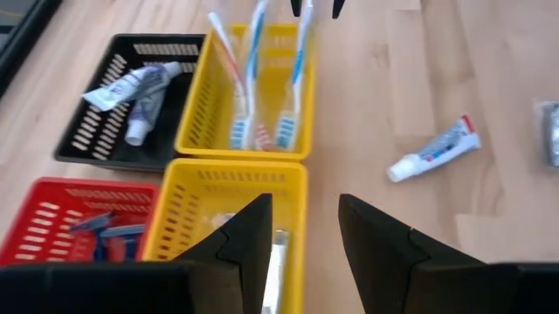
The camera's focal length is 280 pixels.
teleop check: sideways distance from claw to the black basket at x=92, y=145? Left 20.0 centimetres.
Do I correct left or right to get aligned with the red basket at x=65, y=201? Left.
Do I correct left or right to get aligned with the yellow basket at x=203, y=135? Left.
How far is the toothbrush at x=288, y=127 laterally from where the fingertips are? Left 0.4 centimetres.
